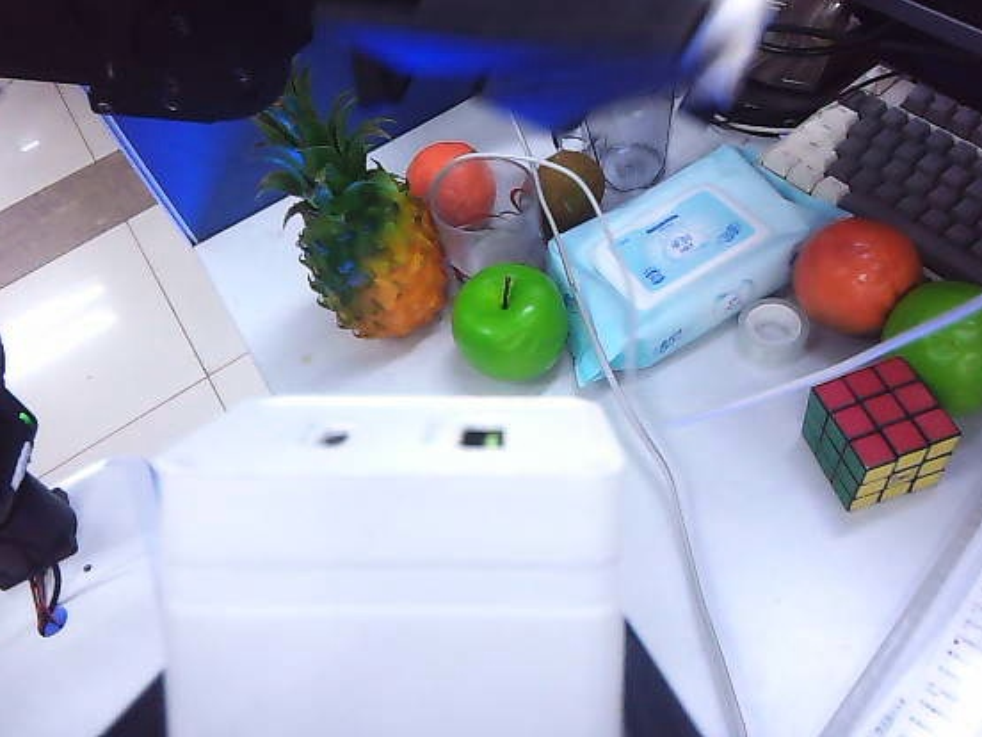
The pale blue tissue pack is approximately 0.164 metres in width.
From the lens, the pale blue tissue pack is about 0.570 metres away.
